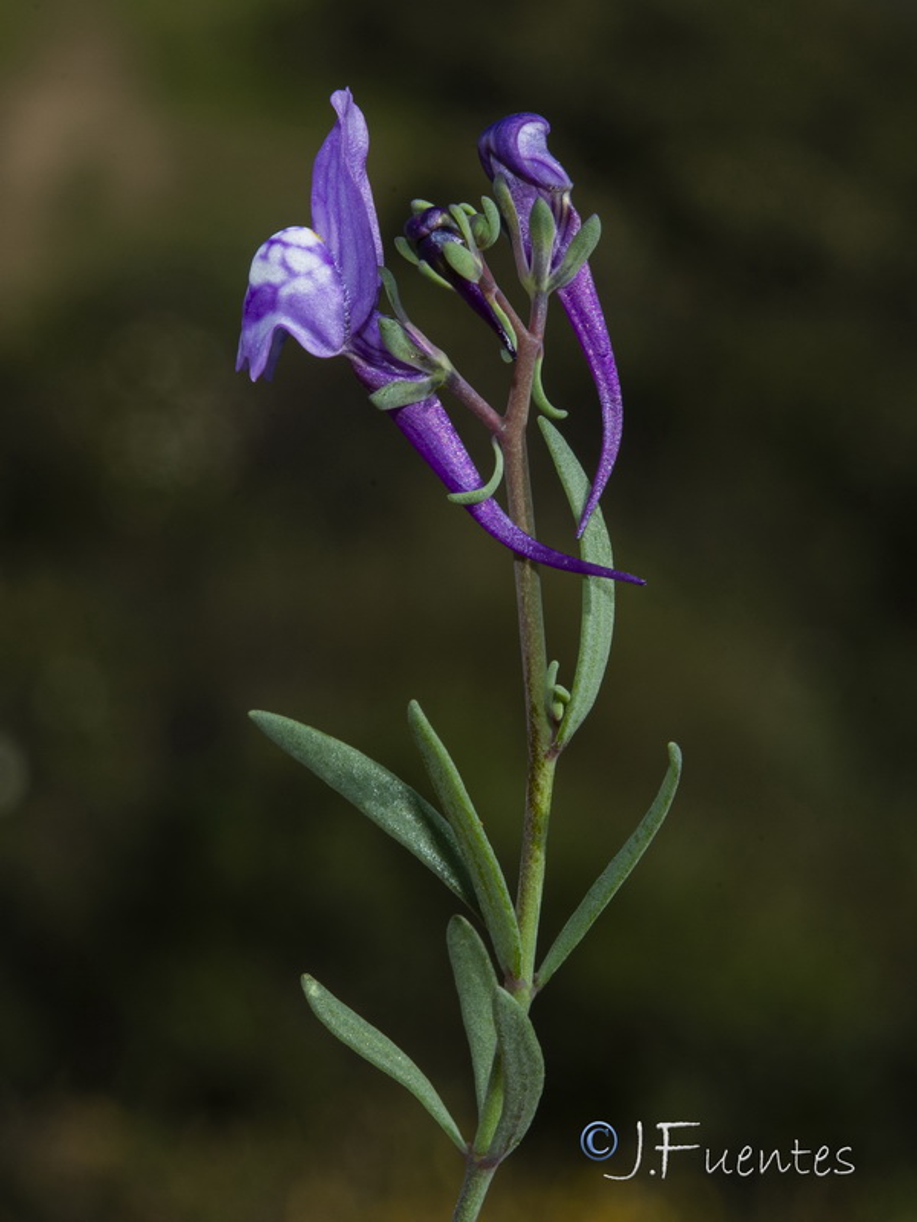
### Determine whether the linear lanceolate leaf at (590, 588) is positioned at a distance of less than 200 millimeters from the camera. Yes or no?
yes

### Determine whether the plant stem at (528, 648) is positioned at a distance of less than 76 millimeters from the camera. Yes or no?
no

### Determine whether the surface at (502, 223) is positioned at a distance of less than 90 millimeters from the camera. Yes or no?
no

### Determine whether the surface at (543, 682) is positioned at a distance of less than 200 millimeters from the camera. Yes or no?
yes

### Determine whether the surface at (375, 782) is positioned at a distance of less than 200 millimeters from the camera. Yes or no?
yes

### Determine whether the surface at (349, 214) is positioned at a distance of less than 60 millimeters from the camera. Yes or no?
no

